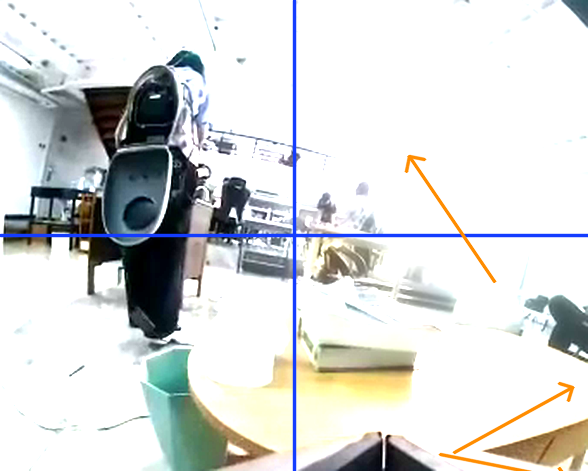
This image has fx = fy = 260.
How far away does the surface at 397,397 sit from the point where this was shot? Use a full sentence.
Along the camera's viewing axis, the surface at 397,397 is 0.24 meters out.
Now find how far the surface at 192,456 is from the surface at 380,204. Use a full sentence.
Measured in 3D, the distance from the surface at 380,204 to the surface at 192,456 is 6.28 meters.
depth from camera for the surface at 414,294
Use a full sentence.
Measured from the camera, the surface at 414,294 is 3.78 meters away.
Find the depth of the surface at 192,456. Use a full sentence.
Looking through the camera, the surface at 192,456 is about 0.47 meters away.
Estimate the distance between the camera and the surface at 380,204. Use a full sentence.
The distance between the lens and the surface at 380,204 is 6.18 meters.
